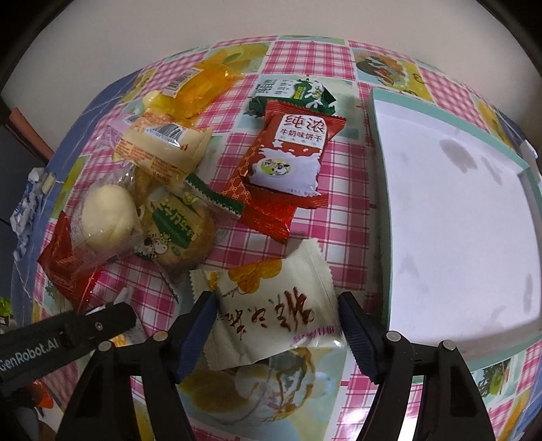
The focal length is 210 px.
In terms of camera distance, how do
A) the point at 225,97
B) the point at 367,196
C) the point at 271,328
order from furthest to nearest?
the point at 225,97 > the point at 367,196 > the point at 271,328

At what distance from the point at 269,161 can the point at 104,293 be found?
0.573ft

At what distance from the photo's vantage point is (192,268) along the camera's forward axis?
13.0 centimetres

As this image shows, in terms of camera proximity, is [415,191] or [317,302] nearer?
[317,302]

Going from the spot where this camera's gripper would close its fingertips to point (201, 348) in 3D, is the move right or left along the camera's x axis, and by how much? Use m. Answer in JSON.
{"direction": "left", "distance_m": 0.034}

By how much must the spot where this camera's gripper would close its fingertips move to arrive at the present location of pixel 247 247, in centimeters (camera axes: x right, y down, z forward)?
(-1.9, -3.1, 0.6)

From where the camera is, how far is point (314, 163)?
11.1cm

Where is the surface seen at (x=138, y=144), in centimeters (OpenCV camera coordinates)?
(-11.4, -7.9, 13.4)

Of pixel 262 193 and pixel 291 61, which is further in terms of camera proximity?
pixel 291 61

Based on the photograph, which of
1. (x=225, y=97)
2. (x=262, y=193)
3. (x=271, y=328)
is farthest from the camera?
(x=225, y=97)

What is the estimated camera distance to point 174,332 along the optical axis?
0.073 metres

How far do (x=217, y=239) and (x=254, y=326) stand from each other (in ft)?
0.217

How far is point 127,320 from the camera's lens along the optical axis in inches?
3.93

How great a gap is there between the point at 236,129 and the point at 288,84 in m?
0.065

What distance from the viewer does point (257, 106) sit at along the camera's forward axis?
0.527 ft

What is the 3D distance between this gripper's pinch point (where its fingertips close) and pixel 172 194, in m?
0.099

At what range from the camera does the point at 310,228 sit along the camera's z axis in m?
0.135

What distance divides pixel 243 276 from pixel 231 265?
0.091 feet

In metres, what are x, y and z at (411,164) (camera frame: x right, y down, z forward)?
(0.116, -0.063, 0.141)

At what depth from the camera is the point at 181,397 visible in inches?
4.07

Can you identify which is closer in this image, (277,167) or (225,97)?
(277,167)

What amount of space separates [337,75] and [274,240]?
0.226 m

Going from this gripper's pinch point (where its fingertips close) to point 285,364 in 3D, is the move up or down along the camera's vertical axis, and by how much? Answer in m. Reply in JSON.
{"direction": "down", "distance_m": 0.039}

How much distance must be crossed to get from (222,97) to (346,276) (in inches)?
8.93

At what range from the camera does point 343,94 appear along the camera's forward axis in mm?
180

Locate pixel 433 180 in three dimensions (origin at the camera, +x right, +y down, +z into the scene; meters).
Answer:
(0.135, -0.049, 0.134)

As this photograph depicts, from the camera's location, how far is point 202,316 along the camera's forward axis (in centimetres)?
8.8
